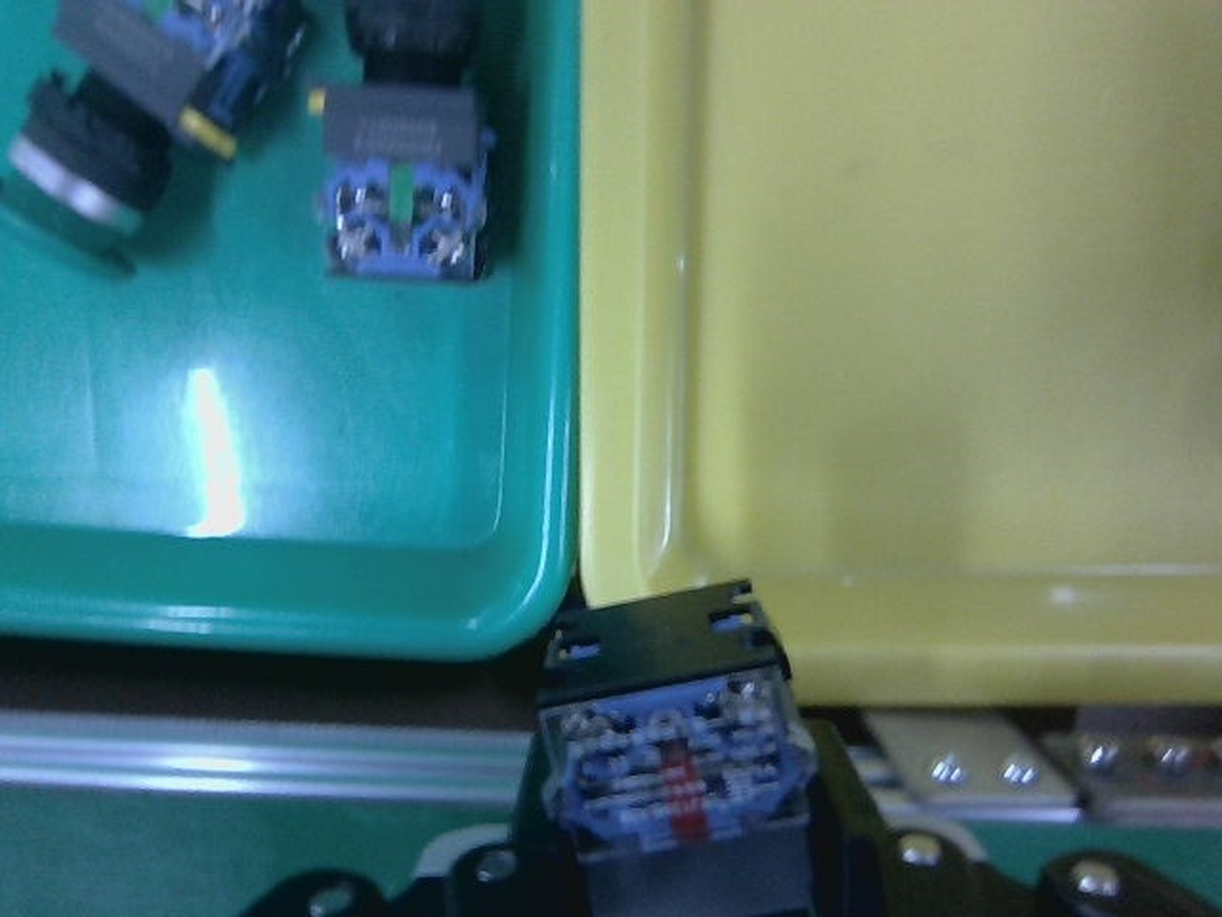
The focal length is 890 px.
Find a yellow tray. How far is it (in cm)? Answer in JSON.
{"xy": [902, 243], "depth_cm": 21.9}
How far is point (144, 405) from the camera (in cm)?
22.7
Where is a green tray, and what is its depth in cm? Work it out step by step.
Position in the image: (260, 453)
Endpoints: (285, 651), (289, 85)
Size in the image = sqrt((289 - 285)^2 + (651 - 85)^2) = 566 px
Physical size: about 13.7 cm
Depth = focal length * physical size / size in the image = 890 * 13.7 / 566 = 21.5 cm
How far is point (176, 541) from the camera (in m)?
0.230
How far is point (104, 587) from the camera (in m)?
0.215
